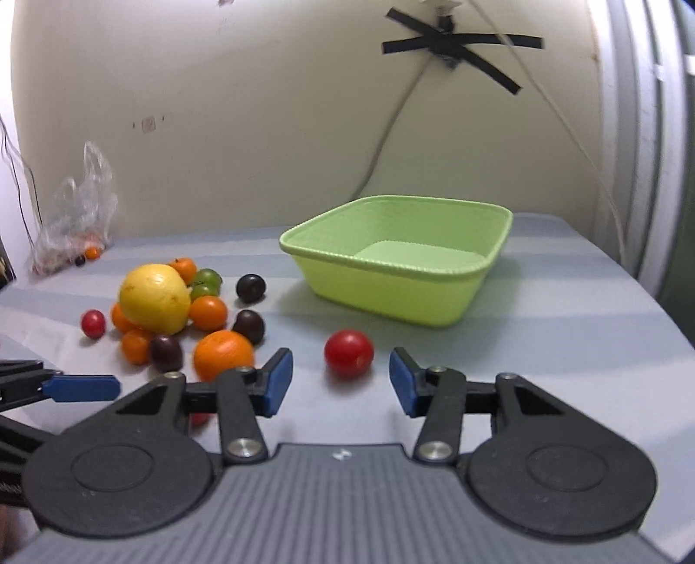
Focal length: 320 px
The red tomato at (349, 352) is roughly 3.0 cm across.
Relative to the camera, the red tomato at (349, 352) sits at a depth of 18.2 cm.
